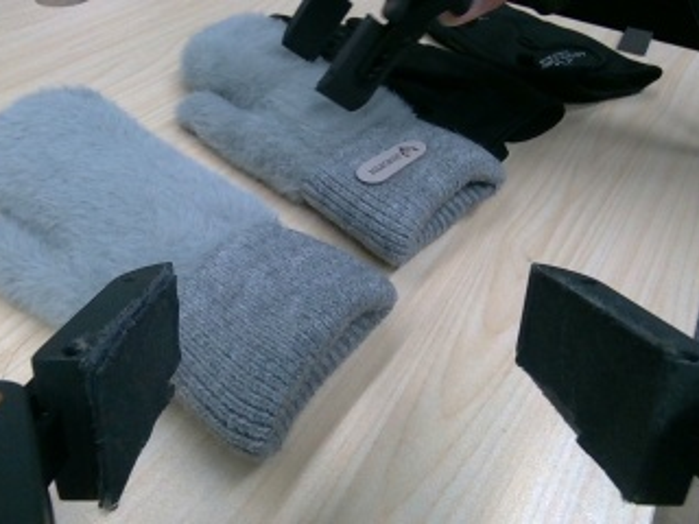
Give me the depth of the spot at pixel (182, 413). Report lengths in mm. From the lens, the spot at pixel (182, 413) is about 162 millimeters away.
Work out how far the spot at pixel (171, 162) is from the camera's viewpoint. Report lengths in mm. Measured from the camera, the spot at pixel (171, 162) is 221 millimeters away.
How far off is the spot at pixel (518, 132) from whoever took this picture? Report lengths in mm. Along the camera's viewing axis, the spot at pixel (518, 132) is 282 millimeters out.
